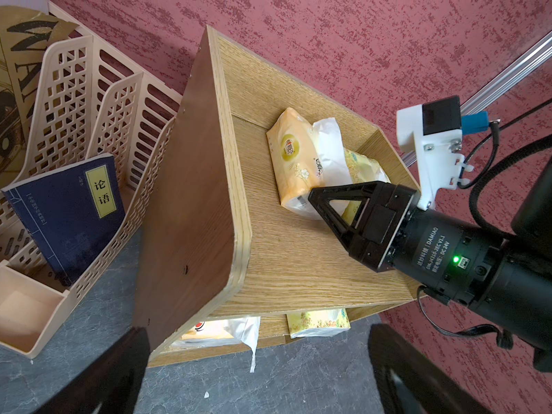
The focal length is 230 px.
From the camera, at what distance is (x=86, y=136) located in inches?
16.77

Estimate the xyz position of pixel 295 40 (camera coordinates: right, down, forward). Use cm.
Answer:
(3.7, -31.2, 46.8)

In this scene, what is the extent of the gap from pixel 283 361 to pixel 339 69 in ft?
2.056

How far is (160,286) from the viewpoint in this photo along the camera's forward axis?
0.245 meters

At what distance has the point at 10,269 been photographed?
27.3 cm

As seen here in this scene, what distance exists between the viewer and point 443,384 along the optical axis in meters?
0.068

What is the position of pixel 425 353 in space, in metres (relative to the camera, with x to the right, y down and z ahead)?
(0.445, 0.410, 0.734)

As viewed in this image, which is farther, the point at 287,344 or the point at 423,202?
the point at 287,344

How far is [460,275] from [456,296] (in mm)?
15

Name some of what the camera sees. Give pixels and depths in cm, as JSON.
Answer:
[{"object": "brown printed sheet", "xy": [27, 35], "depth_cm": 27.7}, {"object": "yellow label", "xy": [104, 191], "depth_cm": 36.5}, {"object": "dark blue book", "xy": [67, 222], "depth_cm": 33.1}]

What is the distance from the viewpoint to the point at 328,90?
574 mm

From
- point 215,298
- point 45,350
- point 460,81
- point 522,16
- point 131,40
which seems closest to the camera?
point 215,298

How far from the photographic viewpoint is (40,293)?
12.03 inches

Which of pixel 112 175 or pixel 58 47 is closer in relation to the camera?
pixel 58 47

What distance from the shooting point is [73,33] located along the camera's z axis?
32.1 cm

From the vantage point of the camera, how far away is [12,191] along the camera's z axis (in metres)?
0.257

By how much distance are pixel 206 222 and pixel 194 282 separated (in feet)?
0.133

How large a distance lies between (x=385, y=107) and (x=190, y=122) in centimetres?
60.1
